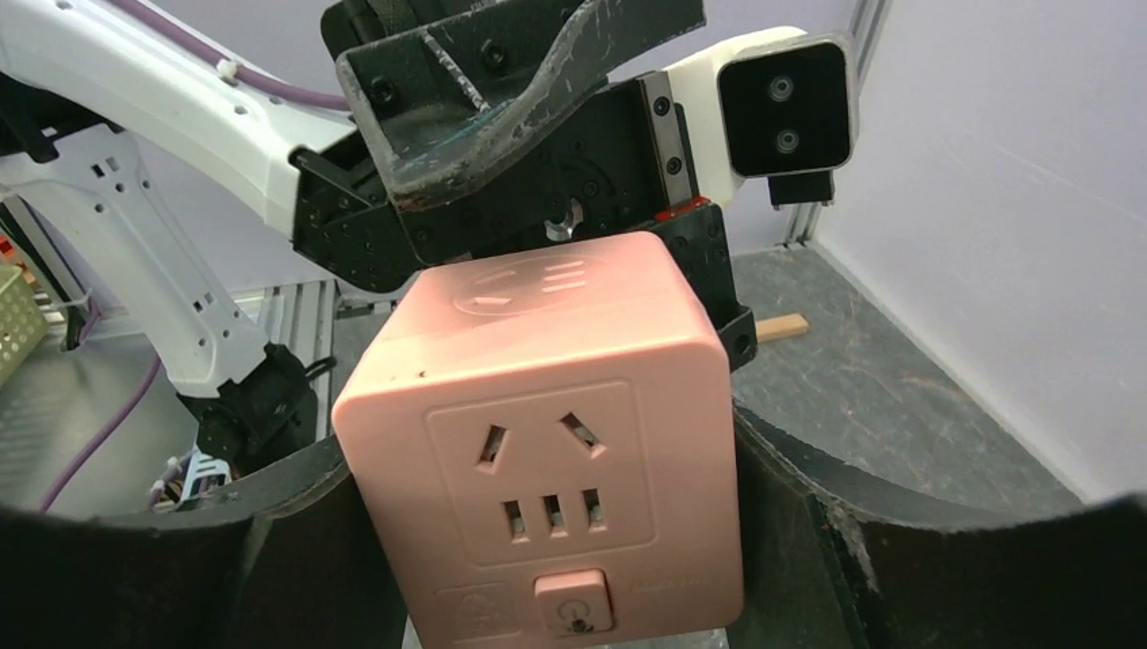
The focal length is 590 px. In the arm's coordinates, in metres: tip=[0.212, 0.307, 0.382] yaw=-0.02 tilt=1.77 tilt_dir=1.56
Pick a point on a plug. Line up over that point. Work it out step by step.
Plug: at (532, 418)
Spot straight below the gripper: (564, 392)
Offset right in the image: about -0.005 m
Offset up in the image: about -0.049 m
Image right, in the arm's axes = (cos(yaw), sin(yaw)) = (cos(-0.02), sin(-0.02)) = (1.000, -0.020)
Image up, in the arm's axes = (-sin(yaw), cos(yaw)) = (0.020, 1.000)
Move = offset right * image right + offset up * image up = -0.005 * (1.000, -0.020) + (-0.049) * (0.020, 1.000) = (-0.006, -0.049) m
Goal = tip + move = (0.212, 0.307) + (-0.006, -0.049) = (0.206, 0.258) m
Length of the move = sqrt((-0.006)^2 + (-0.049)^2) = 0.049 m
Lined up to begin with (within 0.02 m)? 0.049 >= 0.02, so no
